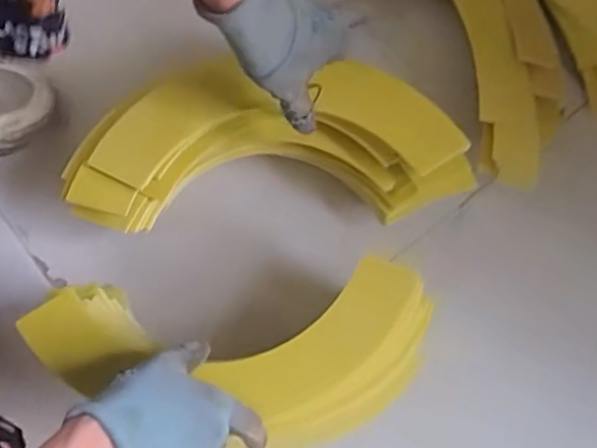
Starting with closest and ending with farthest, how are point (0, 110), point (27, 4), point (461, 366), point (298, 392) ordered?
point (27, 4) → point (298, 392) → point (0, 110) → point (461, 366)

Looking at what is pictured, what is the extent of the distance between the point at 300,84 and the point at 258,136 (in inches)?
4.66

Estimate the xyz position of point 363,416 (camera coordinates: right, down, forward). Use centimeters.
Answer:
(6.1, 18.1, 55.5)

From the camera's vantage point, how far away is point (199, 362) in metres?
0.496

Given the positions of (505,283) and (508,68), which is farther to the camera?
(505,283)

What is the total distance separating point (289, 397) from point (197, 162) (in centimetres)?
23.6

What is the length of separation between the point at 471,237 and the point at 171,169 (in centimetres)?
36.5

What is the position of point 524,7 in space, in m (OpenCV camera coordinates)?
(0.239, -0.229, 0.618)

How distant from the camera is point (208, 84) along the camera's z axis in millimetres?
528

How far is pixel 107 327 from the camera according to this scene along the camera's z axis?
0.515 meters

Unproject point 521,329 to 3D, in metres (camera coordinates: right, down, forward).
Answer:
(0.276, 0.131, 0.725)

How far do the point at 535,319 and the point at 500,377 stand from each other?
85 millimetres

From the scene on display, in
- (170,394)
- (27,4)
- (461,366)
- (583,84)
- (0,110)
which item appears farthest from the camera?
(461,366)

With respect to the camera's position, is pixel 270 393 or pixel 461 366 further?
pixel 461 366

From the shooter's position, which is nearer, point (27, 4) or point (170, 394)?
point (27, 4)

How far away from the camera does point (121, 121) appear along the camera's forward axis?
52.6 centimetres

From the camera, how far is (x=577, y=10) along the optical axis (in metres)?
0.636

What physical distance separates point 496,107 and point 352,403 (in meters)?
0.328

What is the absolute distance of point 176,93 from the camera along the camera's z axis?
52.9cm

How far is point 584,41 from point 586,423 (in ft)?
1.489

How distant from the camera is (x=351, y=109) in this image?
21.09 inches

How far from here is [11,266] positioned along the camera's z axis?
0.621 metres

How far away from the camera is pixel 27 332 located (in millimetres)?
503
